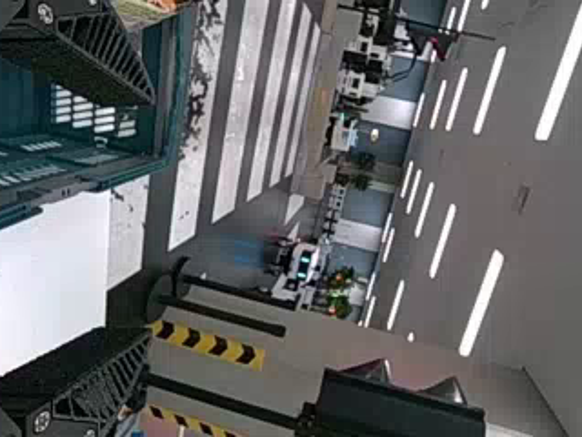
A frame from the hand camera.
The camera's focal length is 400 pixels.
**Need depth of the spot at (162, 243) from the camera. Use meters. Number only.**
2.54

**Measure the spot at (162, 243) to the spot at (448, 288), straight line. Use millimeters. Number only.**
4222

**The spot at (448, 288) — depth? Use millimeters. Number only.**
5402

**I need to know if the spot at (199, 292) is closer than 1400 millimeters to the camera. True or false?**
false

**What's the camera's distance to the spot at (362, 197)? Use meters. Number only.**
12.93

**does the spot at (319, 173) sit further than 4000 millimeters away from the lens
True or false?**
true

